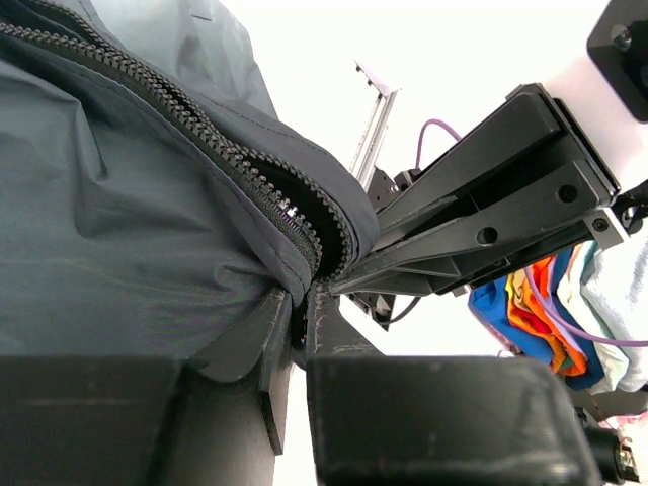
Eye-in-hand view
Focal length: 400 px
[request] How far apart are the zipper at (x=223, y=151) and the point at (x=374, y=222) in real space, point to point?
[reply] ~0.069 metres.
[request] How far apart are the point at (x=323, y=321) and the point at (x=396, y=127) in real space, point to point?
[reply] ~0.604 metres.
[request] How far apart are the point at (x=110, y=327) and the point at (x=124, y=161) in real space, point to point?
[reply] ~0.066 metres.
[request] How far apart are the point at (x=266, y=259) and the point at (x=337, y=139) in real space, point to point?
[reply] ~0.435 metres.
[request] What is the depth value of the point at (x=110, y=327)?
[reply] ~0.154 metres.
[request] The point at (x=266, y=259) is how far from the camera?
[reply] ~0.151 metres.
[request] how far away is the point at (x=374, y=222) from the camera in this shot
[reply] ~0.171 metres.
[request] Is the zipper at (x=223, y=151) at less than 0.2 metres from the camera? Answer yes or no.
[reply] Yes.
